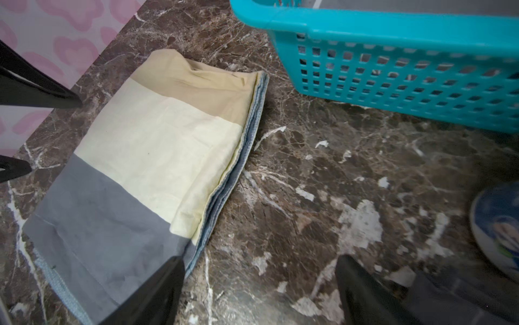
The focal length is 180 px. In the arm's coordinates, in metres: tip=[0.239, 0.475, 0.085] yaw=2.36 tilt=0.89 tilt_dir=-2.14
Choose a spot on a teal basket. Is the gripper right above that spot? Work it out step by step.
Teal basket: pixel (429, 65)
Where the gripper would land: (278, 258)
Offset right in the picture ~ 0.104 m
Offset up in the picture ~ 0.101 m
Picture right, in the arm's axes = (cos(yaw), sin(yaw)) = (cos(2.36), sin(2.36)) = (-0.710, 0.704)
Picture up, in the arm's axes = (-sin(yaw), cos(yaw)) = (-0.704, -0.710)
Move = offset right * picture right + offset up * picture up = 0.104 * (-0.710, 0.704) + 0.101 * (-0.704, -0.710) = (-0.145, 0.002) m
New position = tip + move = (0.239, 0.475) + (-0.145, 0.002) = (0.094, 0.477) m
Distance to move = sqrt((-0.145)**2 + 0.002**2) = 0.145 m
Lined up (within 0.02 m)? 0.145 >= 0.02, so no
